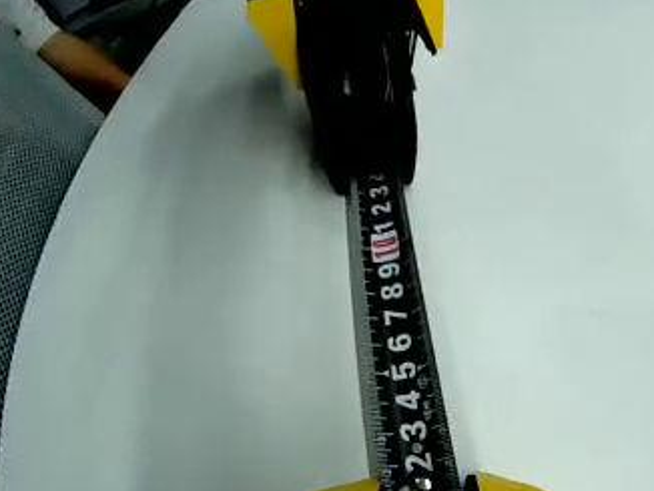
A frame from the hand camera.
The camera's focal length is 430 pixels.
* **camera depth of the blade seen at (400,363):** 0.128 m.
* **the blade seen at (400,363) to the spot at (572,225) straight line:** 0.094 m.
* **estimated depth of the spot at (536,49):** 0.229 m.
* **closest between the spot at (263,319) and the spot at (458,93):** The spot at (263,319).
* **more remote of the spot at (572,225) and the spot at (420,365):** The spot at (572,225).
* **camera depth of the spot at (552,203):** 0.162 m.
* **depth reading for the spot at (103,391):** 0.162 m.
